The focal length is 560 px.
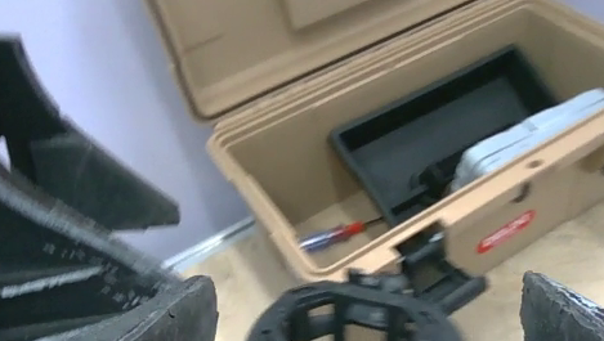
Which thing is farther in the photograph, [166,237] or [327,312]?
[166,237]

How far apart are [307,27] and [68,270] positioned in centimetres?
46.3

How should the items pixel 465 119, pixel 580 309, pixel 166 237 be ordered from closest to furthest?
pixel 580 309, pixel 465 119, pixel 166 237

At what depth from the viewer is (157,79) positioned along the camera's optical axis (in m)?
0.642

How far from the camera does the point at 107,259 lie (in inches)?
8.28

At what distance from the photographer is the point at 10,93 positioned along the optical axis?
281 millimetres

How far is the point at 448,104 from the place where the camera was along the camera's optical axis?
69.3cm

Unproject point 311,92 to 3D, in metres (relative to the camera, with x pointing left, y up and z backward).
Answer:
(-0.012, 0.083, -0.609)

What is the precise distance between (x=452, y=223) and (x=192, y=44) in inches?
12.31

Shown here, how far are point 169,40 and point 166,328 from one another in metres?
0.452

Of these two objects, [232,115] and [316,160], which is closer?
[232,115]

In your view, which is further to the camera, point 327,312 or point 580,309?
point 327,312

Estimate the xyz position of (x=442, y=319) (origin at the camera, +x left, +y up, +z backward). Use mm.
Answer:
(-66, -71, -254)

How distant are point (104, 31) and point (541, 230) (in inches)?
19.98

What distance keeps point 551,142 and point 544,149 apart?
11mm

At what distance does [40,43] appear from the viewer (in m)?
0.571

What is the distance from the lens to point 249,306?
63.3cm

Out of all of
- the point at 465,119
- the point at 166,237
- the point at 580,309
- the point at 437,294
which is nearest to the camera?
the point at 580,309

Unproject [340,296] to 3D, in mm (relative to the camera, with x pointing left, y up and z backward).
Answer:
(-20, -63, -277)

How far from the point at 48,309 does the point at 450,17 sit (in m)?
0.575

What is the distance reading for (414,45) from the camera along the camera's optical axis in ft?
2.109

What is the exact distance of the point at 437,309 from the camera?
261mm

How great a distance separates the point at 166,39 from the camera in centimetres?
53.4
